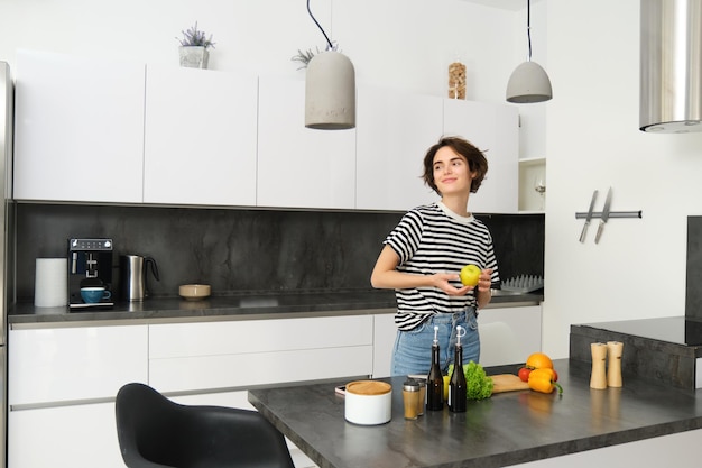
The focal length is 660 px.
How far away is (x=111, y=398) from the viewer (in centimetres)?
292

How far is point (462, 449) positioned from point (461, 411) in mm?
287

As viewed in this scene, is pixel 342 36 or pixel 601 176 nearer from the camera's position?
pixel 601 176

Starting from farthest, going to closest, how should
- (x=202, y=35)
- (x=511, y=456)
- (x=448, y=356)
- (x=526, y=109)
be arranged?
(x=526, y=109) → (x=202, y=35) → (x=448, y=356) → (x=511, y=456)

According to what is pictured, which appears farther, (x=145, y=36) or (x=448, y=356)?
(x=145, y=36)

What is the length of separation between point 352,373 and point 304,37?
1950mm

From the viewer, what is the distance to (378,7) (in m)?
4.08

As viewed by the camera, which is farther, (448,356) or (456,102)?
(456,102)

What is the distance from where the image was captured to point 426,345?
2.23m

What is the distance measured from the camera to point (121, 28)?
11.4 feet

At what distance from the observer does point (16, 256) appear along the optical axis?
3.29 meters

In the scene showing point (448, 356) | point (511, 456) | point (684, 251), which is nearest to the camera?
point (511, 456)

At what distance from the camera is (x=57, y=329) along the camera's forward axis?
2.81 metres

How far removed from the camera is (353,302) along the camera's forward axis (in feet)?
11.2

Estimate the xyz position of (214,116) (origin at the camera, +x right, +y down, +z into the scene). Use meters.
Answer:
(-0.69, -0.59, 3.33)

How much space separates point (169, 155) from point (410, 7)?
1901 millimetres

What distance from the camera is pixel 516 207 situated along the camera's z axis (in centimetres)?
411

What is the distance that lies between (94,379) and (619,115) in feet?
9.06

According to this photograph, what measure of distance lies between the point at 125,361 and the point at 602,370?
6.58 ft

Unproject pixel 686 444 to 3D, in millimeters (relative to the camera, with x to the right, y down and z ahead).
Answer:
(862, 541, 1691)

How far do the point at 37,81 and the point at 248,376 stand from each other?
1.67 meters

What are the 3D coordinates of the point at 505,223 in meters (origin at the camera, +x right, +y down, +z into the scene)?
(1.05, -0.07, 4.48)

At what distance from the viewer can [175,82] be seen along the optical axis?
3.25 meters
